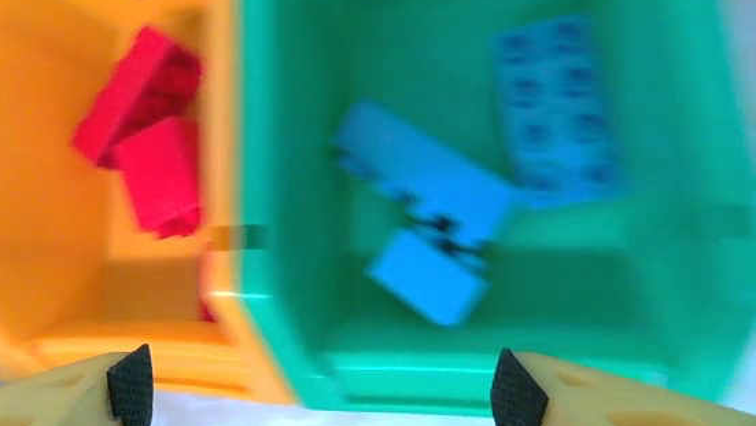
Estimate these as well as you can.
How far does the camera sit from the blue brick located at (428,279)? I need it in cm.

Close to 17.5 cm.

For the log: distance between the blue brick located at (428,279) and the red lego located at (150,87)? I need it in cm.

Looks like 14.0 cm.

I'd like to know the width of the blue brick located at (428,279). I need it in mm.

20 mm or so.

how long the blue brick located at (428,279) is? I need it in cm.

I'd guess 3.4 cm.

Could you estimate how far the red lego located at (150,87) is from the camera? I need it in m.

Maybe 0.229 m.

